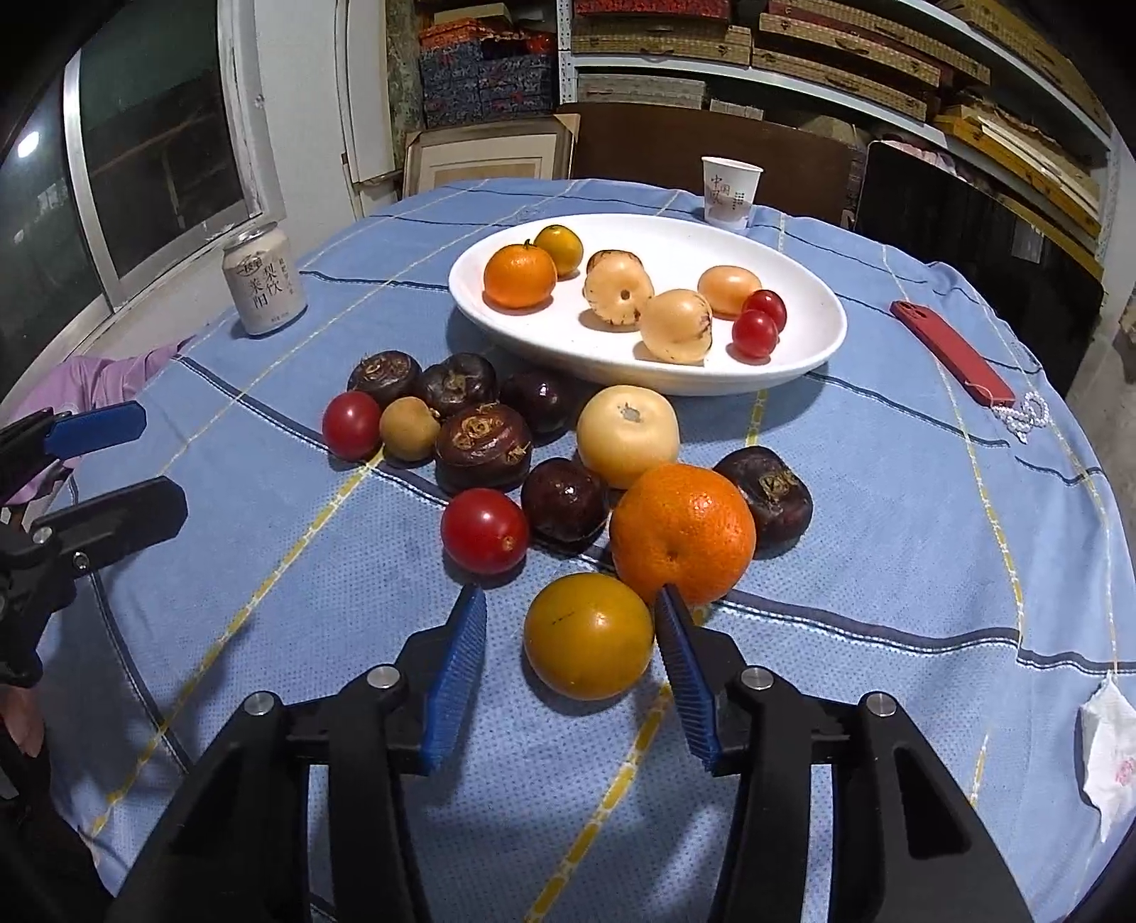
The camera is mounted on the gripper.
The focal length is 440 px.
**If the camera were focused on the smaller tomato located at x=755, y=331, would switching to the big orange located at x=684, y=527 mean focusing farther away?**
No

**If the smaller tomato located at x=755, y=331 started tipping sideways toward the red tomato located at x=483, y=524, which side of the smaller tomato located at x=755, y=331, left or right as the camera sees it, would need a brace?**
Left

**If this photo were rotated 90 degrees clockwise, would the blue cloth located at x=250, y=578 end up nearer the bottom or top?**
Top

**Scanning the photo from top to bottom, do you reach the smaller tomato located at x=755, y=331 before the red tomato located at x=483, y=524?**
Yes

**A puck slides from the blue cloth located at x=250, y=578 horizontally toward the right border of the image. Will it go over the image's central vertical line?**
Yes

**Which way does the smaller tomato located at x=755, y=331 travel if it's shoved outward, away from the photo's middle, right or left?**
Right

